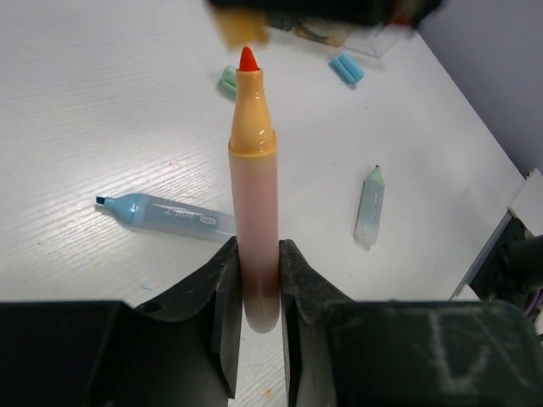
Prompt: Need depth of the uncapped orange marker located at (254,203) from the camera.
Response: 0.101 m

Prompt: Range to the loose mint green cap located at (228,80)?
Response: 0.321 m

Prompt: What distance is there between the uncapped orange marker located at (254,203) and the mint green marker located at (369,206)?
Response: 0.271 m

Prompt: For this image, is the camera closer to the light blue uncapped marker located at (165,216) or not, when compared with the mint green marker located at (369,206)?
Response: yes

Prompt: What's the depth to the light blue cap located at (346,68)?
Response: 0.430 m

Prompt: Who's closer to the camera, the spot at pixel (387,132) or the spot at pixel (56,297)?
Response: the spot at pixel (56,297)

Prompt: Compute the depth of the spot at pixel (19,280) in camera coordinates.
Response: 0.193 m

